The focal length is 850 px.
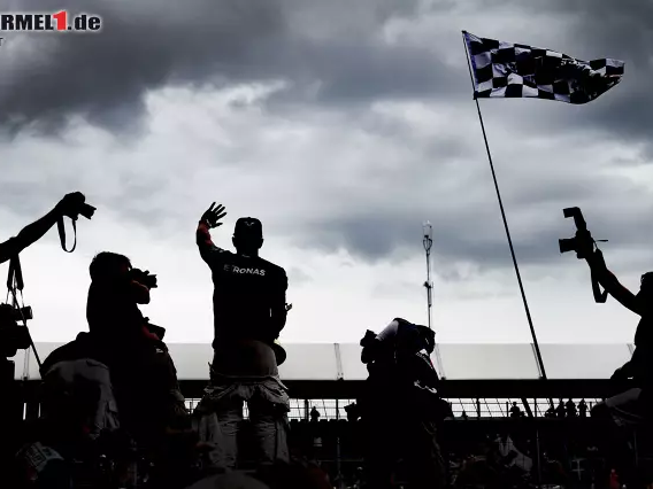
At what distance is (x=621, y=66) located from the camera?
47.6 feet

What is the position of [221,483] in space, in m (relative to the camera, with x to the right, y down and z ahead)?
(-0.31, 0.71, 2.52)

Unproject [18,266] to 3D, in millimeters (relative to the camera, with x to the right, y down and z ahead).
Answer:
(-2462, 179, 6864)

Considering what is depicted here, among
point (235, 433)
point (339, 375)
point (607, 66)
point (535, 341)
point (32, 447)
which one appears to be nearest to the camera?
point (32, 447)

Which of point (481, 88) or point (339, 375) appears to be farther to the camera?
point (339, 375)

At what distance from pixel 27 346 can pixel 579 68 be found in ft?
35.2

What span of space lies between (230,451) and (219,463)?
0.79 ft

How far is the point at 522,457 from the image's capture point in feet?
39.0

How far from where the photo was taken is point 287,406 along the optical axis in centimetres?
687

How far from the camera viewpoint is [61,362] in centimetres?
577

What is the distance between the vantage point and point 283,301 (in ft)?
23.1

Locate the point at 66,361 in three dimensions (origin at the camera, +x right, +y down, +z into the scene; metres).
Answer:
(-1.76, 0.79, 5.80)

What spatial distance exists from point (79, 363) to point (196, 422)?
125 centimetres

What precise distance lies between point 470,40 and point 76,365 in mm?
11028

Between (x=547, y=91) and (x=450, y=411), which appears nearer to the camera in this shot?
(x=450, y=411)

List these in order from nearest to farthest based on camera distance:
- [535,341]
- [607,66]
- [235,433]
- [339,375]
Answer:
[235,433]
[535,341]
[607,66]
[339,375]

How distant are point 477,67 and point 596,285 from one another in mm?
8208

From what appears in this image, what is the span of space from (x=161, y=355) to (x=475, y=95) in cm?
950

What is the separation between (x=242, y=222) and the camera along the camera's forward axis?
733cm

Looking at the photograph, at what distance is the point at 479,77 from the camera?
14659 millimetres

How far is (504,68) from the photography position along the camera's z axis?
14695 mm

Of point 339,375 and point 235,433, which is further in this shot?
point 339,375

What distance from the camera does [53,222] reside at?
6.40 meters
